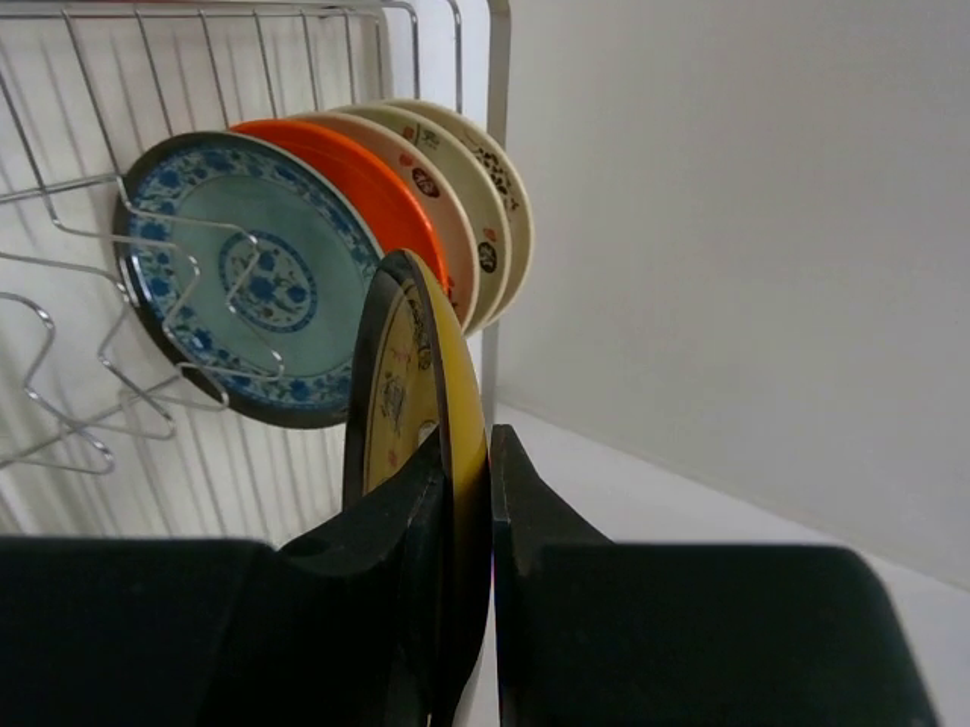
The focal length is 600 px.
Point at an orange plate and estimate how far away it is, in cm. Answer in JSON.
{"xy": [372, 188], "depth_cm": 27.5}
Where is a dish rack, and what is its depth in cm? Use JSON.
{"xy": [112, 446], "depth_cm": 32.7}
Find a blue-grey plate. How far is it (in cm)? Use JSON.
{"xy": [297, 303], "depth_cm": 29.1}
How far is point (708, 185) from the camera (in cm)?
52.1
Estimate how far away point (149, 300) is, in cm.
30.8
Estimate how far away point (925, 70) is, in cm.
40.9
